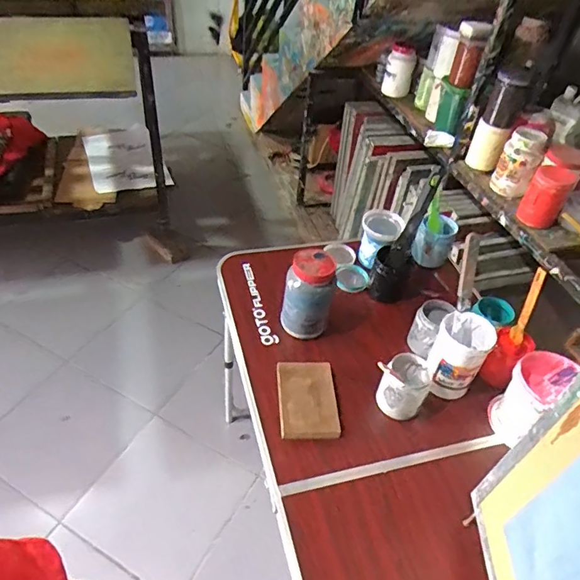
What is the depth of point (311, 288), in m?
0.938
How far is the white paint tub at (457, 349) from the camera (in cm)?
93.8
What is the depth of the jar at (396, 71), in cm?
171.5
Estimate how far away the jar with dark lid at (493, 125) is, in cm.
135.9
